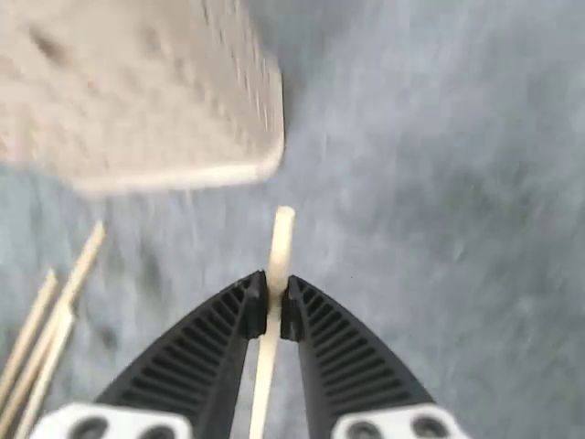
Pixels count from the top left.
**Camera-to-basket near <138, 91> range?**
0.162 metres

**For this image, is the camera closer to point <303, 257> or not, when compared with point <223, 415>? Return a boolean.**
false

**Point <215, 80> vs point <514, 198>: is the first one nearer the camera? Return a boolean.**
true

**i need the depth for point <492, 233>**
0.223 metres

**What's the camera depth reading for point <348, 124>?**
0.248 metres

